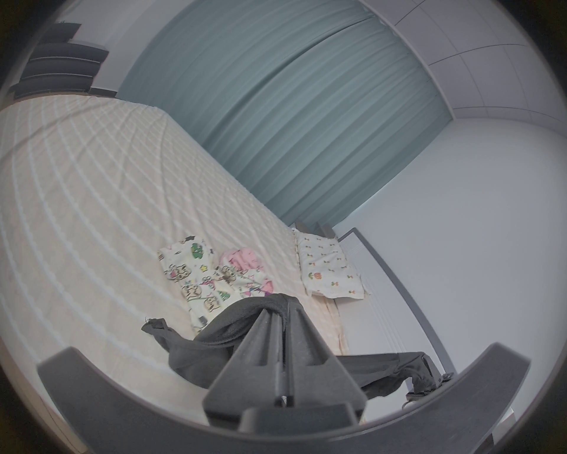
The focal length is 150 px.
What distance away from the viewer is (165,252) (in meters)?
0.347

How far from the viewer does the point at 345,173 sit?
1.465m

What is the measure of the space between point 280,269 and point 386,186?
1473mm

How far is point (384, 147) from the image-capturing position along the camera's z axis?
51.91 inches

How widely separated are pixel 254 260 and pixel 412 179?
160.9cm

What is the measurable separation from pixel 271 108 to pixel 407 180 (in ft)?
4.836

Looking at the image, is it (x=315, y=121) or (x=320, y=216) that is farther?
(x=320, y=216)

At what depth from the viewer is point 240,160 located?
4.619 ft

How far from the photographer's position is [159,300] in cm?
27.2

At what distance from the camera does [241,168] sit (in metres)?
1.441

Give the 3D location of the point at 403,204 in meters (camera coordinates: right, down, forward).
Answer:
(1.034, -0.194, 1.105)

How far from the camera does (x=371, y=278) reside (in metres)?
0.885

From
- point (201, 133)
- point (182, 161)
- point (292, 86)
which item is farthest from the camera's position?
point (201, 133)

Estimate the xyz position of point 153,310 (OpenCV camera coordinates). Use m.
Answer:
(-0.284, 0.183, 0.248)

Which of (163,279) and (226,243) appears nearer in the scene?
(163,279)

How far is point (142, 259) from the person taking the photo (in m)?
0.295

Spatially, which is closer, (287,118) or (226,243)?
(226,243)

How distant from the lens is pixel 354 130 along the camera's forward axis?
4.152 feet

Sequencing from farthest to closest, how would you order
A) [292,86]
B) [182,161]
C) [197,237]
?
[292,86] > [182,161] > [197,237]

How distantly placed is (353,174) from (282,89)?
1.083 meters

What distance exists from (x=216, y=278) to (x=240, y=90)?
5.212 ft

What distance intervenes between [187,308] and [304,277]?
2.169 ft

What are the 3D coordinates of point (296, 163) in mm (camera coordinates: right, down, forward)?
(129, -611, 1423)
